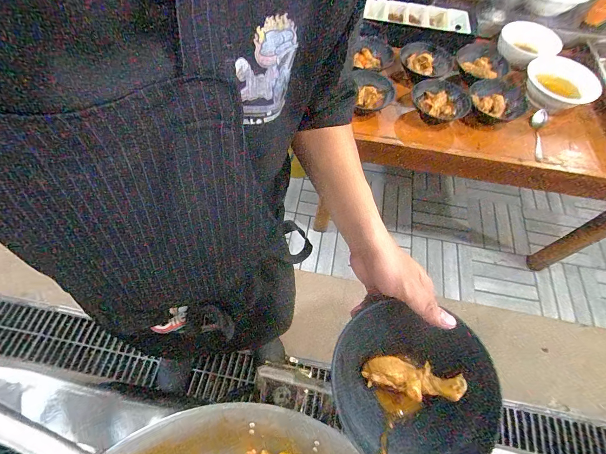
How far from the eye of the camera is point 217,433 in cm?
44.0

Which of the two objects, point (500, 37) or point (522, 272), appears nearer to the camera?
point (500, 37)

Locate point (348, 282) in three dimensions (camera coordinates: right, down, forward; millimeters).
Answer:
(214, 265, 1455)

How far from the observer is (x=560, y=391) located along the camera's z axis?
1.370 metres

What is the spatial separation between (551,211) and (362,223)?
1891 millimetres

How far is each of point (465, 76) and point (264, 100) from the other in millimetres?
1137

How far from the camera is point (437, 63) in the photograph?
1087mm

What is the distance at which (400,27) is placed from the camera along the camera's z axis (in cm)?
115.6

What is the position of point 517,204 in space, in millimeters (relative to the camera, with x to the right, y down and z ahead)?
(1220, -131, 1749)

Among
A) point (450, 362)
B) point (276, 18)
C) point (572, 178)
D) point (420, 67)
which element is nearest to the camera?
point (276, 18)

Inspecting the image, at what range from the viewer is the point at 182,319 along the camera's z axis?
53.8cm

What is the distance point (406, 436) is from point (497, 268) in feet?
5.204

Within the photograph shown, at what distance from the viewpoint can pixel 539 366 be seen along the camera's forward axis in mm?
1476

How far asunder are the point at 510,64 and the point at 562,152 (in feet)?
1.288

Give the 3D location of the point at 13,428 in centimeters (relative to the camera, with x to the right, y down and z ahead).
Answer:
(-26.9, 18.8, 28.6)

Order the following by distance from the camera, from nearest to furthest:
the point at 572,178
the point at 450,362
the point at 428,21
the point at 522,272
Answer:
the point at 450,362 < the point at 572,178 < the point at 428,21 < the point at 522,272

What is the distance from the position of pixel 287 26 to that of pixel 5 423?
0.420m

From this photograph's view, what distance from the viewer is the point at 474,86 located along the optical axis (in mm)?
1050

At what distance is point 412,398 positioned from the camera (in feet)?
1.107

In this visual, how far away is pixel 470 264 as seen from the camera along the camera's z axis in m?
1.563

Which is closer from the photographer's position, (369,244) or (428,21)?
(369,244)

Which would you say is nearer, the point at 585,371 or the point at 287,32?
the point at 287,32

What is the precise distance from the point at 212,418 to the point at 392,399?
264mm
